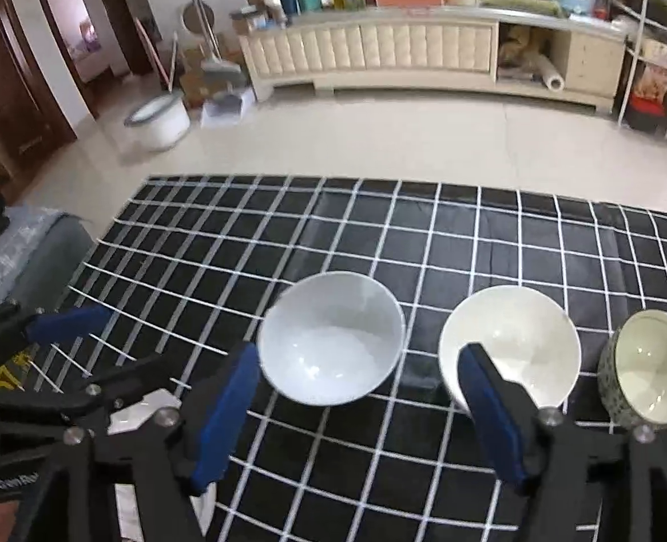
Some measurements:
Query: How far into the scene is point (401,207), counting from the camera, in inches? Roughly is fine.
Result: The depth is 16 inches.
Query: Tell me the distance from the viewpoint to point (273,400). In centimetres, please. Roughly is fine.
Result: I'd estimate 30 centimetres.
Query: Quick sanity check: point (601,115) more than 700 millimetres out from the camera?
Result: yes
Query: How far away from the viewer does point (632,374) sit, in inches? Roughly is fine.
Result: I'd say 9 inches.
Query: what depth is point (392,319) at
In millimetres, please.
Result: Close to 276 millimetres.
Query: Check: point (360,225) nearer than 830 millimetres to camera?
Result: yes
